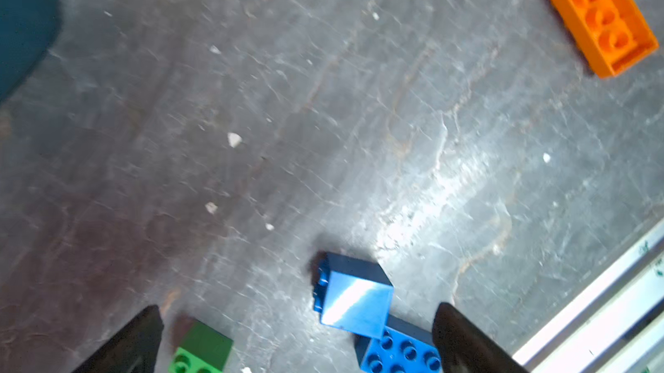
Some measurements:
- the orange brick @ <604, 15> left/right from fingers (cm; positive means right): 20.0
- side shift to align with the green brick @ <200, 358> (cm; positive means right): -5.9
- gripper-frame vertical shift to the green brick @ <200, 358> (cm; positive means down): 9.5
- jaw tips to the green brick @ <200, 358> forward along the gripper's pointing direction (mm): 44
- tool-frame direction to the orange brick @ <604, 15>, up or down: up
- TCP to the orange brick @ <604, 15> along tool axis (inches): 5.3
